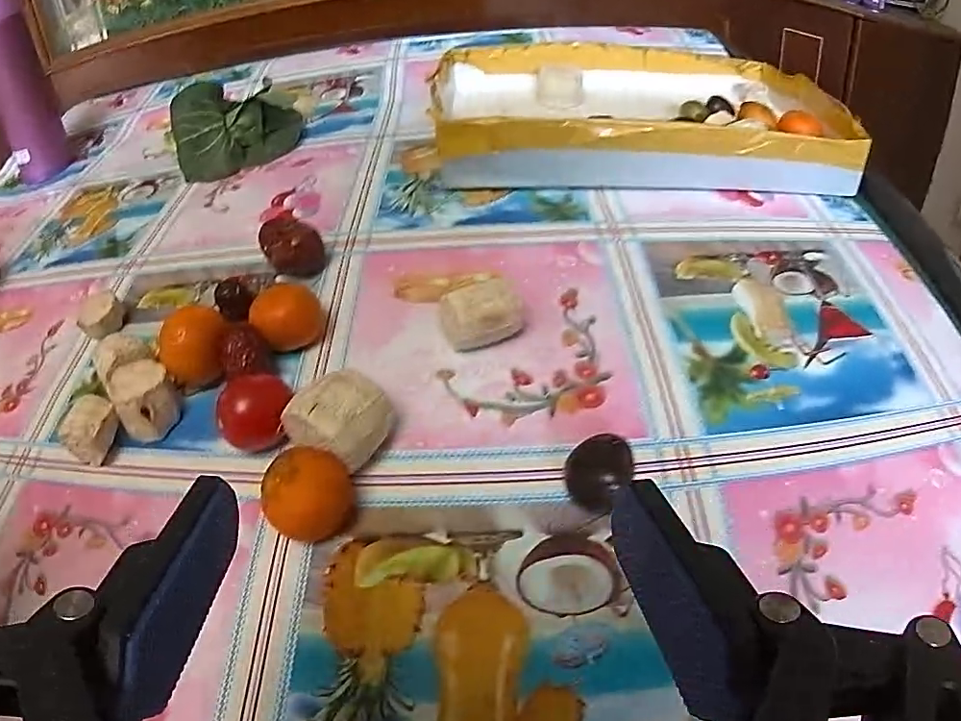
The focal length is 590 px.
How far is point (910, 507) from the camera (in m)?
0.160
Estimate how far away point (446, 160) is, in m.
0.337
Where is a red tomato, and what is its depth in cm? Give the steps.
Pixel: (252, 401)
Endpoints: (241, 449), (261, 374)
Span in pixels = √((261 - 241)² + (449 - 374)²) = 78 px
Physical span ≈ 2.9 cm
Distance = focal length · physical span / span in pixels = 590 · 2.9 / 78 = 21.9 cm
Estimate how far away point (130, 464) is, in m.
0.224
